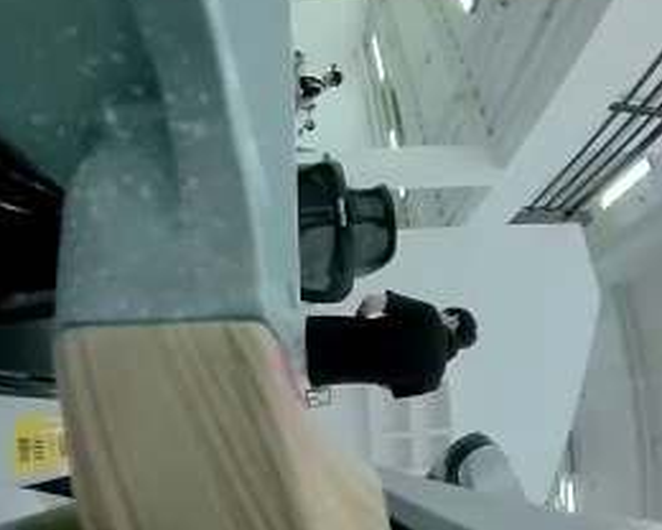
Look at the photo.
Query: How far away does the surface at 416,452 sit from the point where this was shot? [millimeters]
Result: 2792 mm
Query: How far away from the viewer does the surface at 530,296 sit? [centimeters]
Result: 328.6 cm
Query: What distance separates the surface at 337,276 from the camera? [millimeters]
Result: 1195 mm
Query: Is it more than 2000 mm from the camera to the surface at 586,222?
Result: yes
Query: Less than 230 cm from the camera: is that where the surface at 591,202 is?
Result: no
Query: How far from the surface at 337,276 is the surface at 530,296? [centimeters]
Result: 275.7 cm
